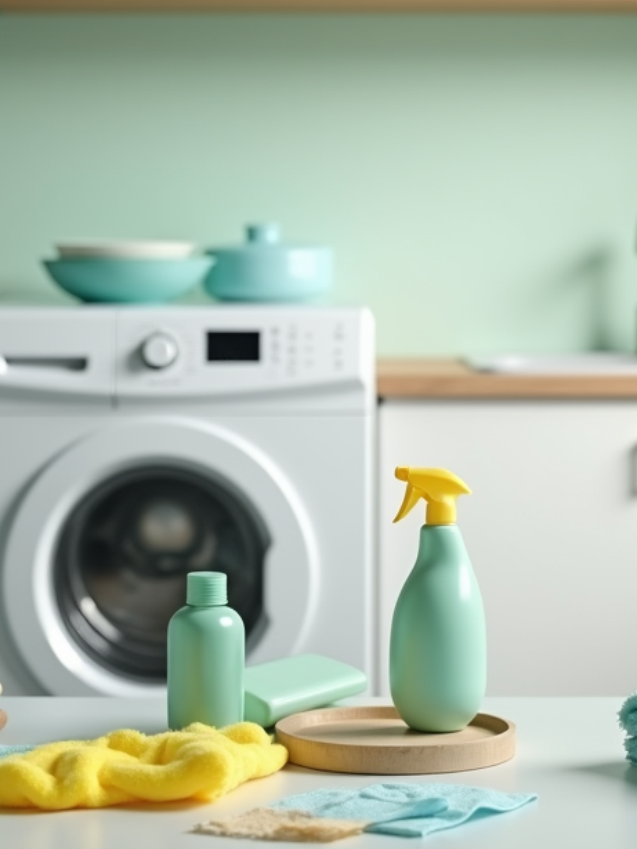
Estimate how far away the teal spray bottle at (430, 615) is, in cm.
120.4
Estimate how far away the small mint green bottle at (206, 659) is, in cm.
123.8
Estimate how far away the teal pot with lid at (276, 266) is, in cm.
317.8
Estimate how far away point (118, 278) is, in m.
3.03
